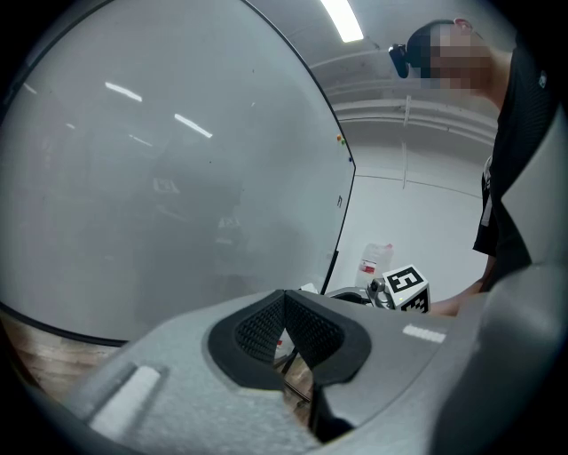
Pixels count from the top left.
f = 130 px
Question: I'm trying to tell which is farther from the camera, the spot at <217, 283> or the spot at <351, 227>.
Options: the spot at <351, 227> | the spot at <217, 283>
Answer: the spot at <351, 227>

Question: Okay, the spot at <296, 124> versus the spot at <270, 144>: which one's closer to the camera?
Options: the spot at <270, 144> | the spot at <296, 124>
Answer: the spot at <270, 144>

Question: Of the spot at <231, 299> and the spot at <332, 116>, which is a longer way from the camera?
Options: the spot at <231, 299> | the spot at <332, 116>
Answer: the spot at <332, 116>

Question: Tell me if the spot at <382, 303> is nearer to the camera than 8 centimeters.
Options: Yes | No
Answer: No

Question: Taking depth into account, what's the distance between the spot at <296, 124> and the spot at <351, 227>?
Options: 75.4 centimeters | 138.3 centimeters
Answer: 138.3 centimeters

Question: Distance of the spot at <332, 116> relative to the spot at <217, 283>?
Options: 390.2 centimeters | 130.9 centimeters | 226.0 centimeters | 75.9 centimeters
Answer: 75.9 centimeters

